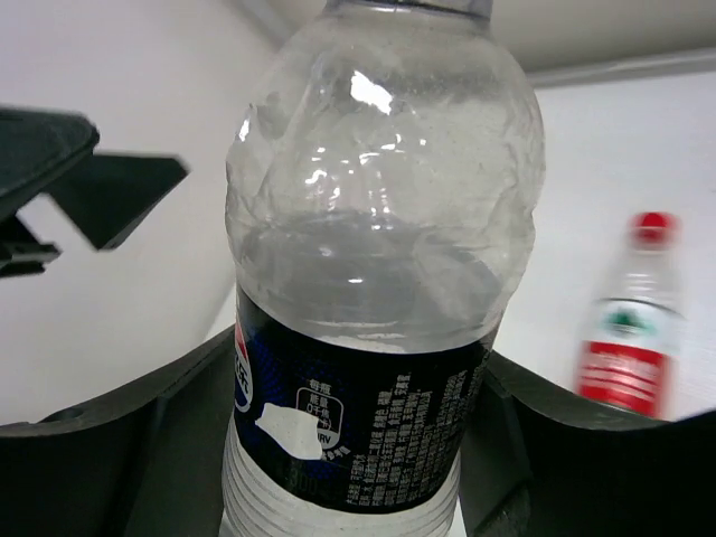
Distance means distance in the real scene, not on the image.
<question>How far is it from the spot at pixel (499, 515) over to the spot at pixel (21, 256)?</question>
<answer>Around 24.0 cm</answer>
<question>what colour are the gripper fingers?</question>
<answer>They're black or very dark grey.</answer>
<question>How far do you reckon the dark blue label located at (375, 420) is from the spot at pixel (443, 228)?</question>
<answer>Around 3.9 cm</answer>
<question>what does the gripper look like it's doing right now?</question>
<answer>It seems to be holding a plastic bottle between its dark fingers.</answer>
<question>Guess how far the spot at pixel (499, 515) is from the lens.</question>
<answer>Around 8.3 cm</answer>
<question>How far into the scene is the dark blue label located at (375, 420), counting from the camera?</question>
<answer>Around 8.2 cm</answer>
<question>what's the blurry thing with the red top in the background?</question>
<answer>It's a plastic bottle with a label around it.</answer>
